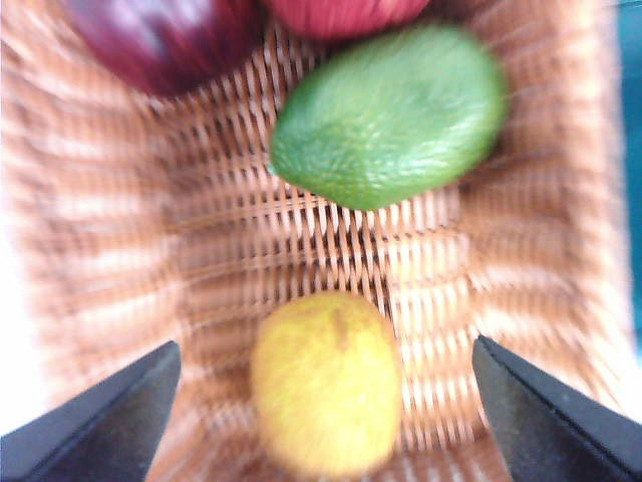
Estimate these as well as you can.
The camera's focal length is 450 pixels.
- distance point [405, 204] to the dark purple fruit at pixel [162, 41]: 11 cm
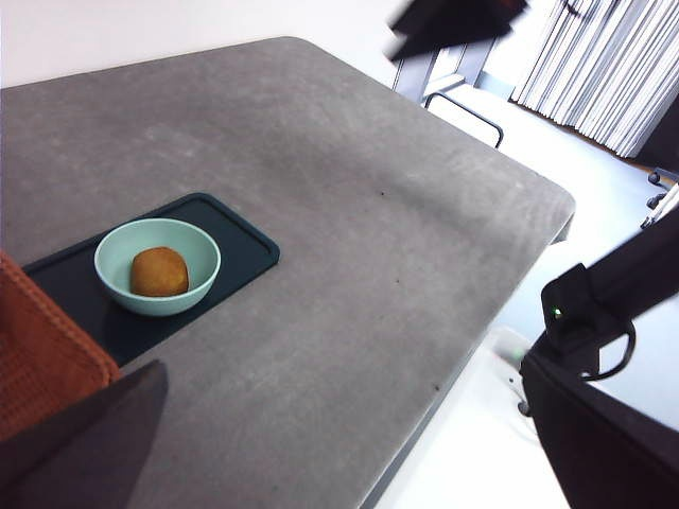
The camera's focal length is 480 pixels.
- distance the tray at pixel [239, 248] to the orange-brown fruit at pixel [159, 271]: 13 cm
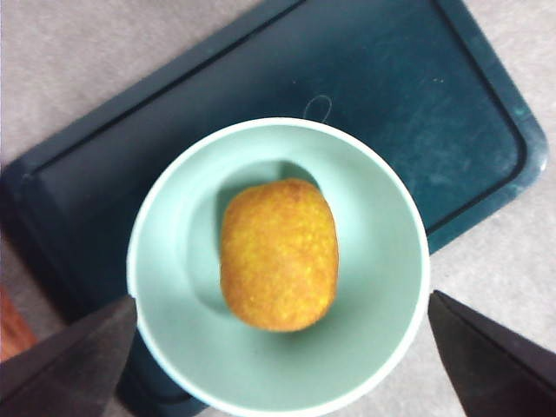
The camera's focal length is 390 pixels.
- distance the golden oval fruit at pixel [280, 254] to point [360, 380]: 6 cm
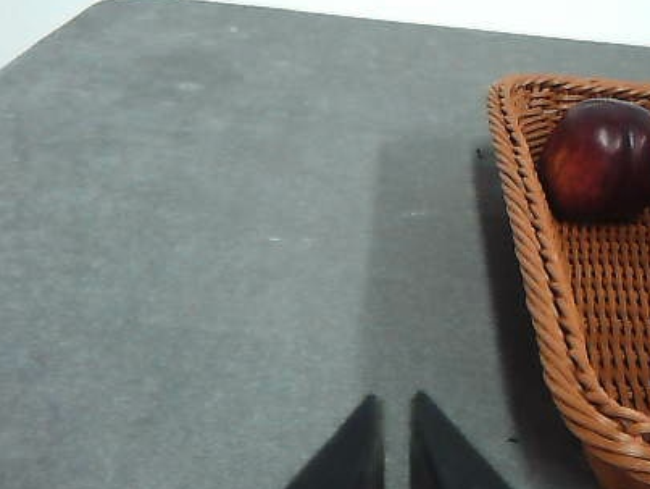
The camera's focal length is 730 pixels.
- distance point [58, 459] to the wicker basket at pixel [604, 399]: 18 cm
